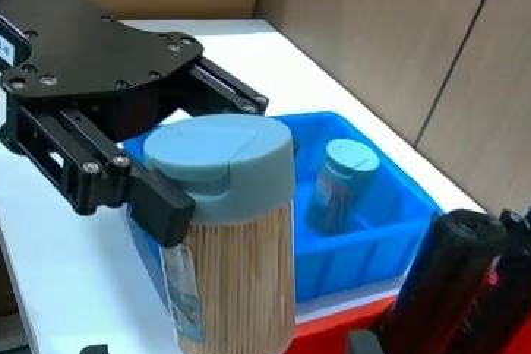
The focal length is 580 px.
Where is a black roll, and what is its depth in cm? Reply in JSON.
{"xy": [462, 243], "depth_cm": 31.4}
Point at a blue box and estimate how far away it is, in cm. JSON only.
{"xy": [375, 250], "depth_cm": 47.1}
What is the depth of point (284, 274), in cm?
19.5
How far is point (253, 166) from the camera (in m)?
0.171
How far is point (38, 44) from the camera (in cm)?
21.0
